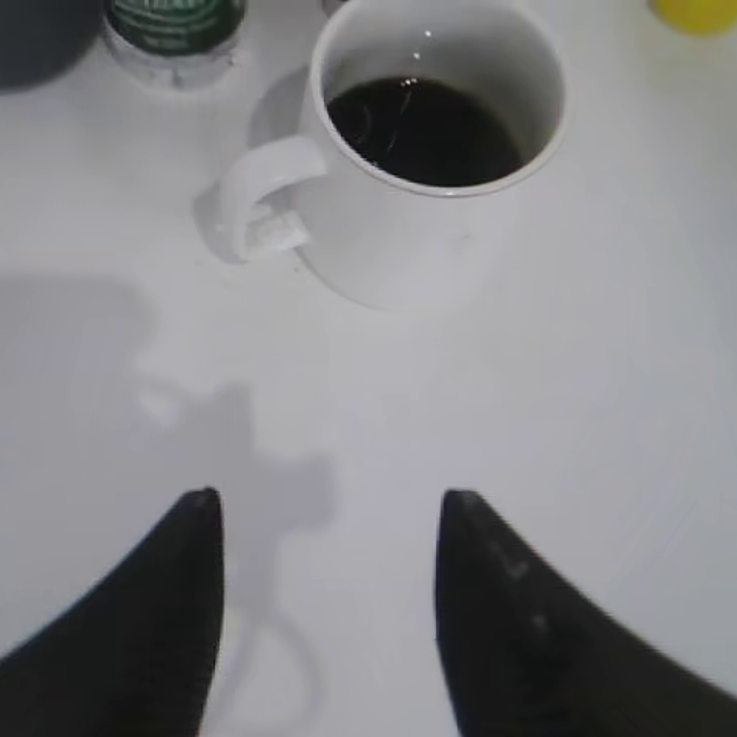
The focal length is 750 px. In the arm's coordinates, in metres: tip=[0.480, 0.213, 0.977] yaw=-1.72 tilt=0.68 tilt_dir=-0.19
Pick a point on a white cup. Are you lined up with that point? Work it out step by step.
White cup: at (398, 244)
Going straight down, the gripper lands at: (304, 578)
Gap right in the image ≈ 0.027 m
Gap up in the image ≈ 0.102 m
Image right, in the arm's axes = (cos(yaw), sin(yaw)) = (cos(-1.72), sin(-1.72)) = (-0.149, -0.989)
Image up, in the arm's axes = (-sin(yaw), cos(yaw)) = (0.989, -0.149)
Move = gap right * image right + gap up * image up = 0.027 * (-0.149, -0.989) + 0.102 * (0.989, -0.149) = (0.097, -0.042) m
Target = tip + move = (0.480, 0.213) + (0.097, -0.042) = (0.577, 0.171) m
Distance to move = sqrt(0.097^2 + (-0.042)^2) = 0.106 m
Lined up (within 0.02 m)? 0.106 >= 0.02, so no
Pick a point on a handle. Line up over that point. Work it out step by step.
Handle: at (241, 223)
Going straight down, the gripper lands at: (304, 578)
Gap right in the image ≈ -0.024 m
Gap up in the image ≈ 0.110 m
Image right, in the arm's axes = (cos(yaw), sin(yaw)) = (cos(-1.72), sin(-1.72)) = (-0.149, -0.989)
Image up, in the arm's axes = (-sin(yaw), cos(yaw)) = (0.989, -0.149)
Move = gap right * image right + gap up * image up = -0.024 * (-0.149, -0.989) + 0.110 * (0.989, -0.149) = (0.112, 0.007) m
Target = tip + move = (0.480, 0.213) + (0.112, 0.007) = (0.592, 0.220) m
Distance to move = sqrt(0.112^2 + 0.007^2) = 0.112 m
Already lined up (within 0.02 m)? 0.112 >= 0.02, so no
